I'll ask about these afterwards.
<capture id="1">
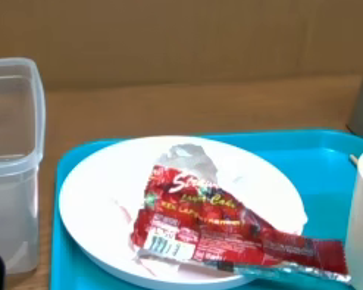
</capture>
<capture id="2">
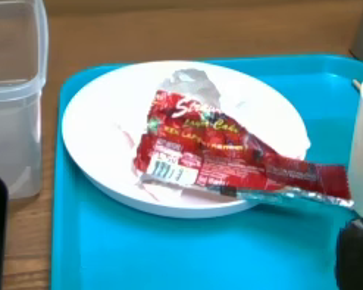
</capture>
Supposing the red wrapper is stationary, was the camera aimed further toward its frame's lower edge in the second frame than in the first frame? Yes
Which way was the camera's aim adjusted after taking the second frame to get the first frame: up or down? Up
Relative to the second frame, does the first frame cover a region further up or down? Up
